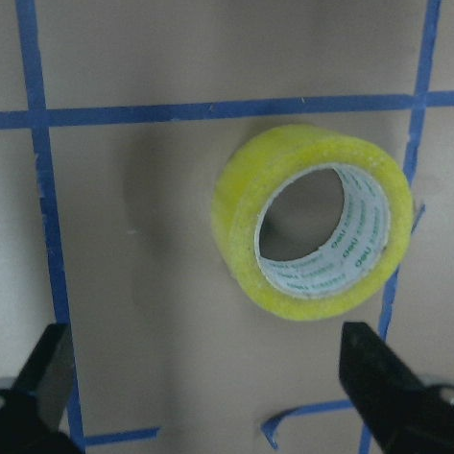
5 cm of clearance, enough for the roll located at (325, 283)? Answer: no
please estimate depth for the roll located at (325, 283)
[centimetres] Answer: ~28.6 cm
